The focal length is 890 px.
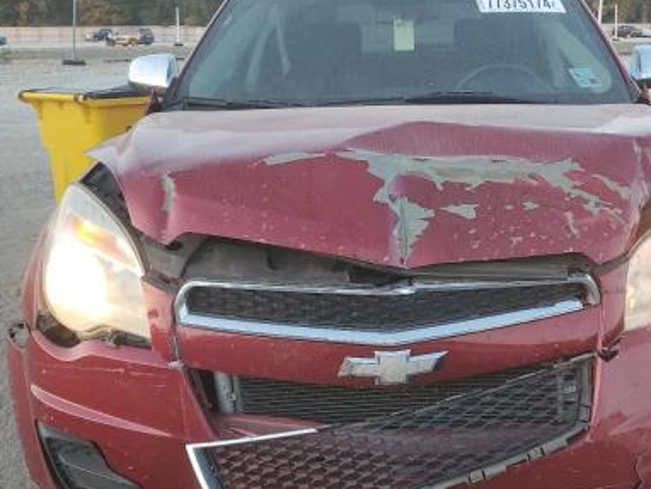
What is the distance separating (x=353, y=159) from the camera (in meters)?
1.96

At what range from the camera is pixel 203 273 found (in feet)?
6.15

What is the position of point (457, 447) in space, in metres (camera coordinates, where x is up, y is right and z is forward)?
(-0.41, 0.27, 1.77)

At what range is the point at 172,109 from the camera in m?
3.13

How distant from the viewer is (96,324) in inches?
78.3

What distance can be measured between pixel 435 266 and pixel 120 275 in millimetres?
706

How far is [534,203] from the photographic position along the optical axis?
1.81m

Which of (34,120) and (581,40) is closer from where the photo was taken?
(581,40)

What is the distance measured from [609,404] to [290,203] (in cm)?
77

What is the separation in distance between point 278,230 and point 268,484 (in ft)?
1.75

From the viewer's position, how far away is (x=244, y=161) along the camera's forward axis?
203cm

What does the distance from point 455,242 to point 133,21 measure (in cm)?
8410

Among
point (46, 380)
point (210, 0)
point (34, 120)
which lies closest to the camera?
point (46, 380)

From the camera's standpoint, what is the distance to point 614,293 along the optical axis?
5.79 ft

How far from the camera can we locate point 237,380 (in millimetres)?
1862

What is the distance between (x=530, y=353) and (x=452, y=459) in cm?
27

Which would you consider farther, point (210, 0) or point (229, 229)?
point (210, 0)

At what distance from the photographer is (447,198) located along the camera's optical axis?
182 cm

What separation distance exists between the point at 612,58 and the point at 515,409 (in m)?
1.86

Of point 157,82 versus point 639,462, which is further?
point 157,82

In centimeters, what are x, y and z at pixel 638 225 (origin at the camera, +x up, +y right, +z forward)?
(4, 66, 184)

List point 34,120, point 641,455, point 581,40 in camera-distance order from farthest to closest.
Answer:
point 34,120
point 581,40
point 641,455

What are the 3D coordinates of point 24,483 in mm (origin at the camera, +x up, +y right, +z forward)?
(-790, -991, 2979)
